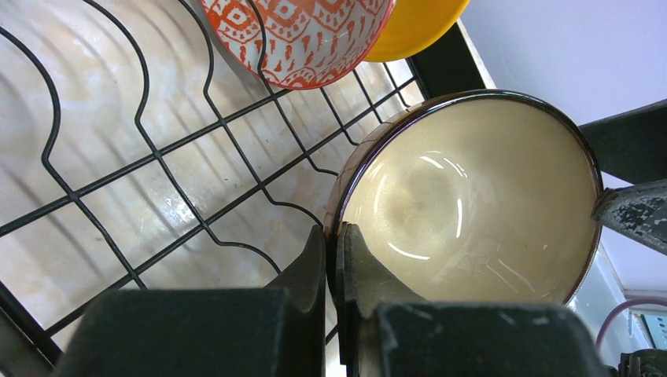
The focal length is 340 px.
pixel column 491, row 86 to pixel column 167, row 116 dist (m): 0.399
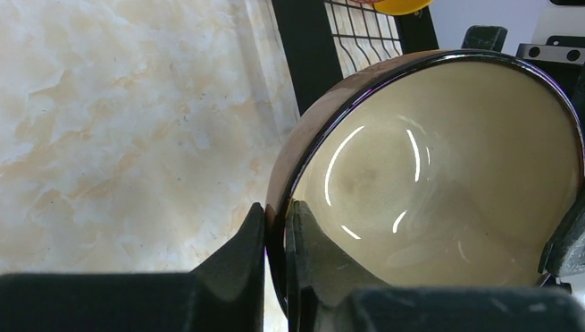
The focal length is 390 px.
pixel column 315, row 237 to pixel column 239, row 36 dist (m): 0.273
